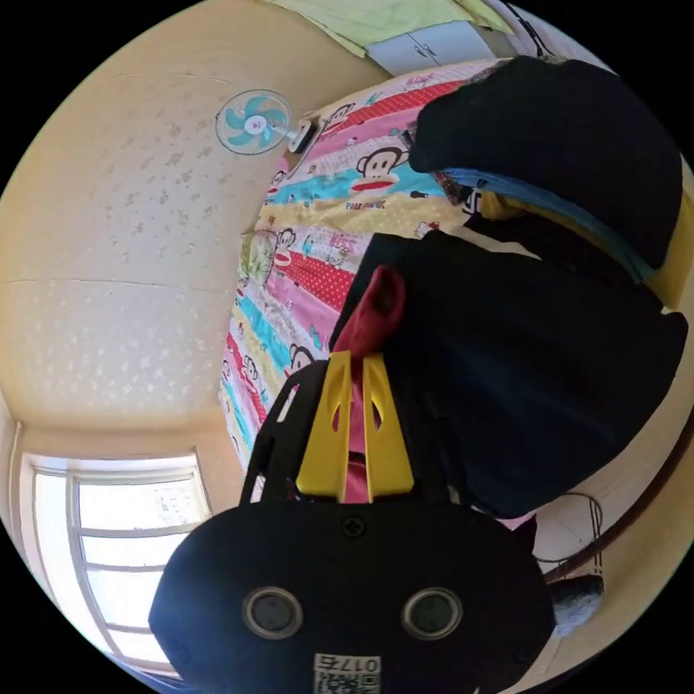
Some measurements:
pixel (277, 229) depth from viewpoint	88 cm
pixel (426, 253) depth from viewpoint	16 cm
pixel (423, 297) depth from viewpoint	16 cm
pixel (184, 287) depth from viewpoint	106 cm
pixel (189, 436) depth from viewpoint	145 cm
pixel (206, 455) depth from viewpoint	141 cm
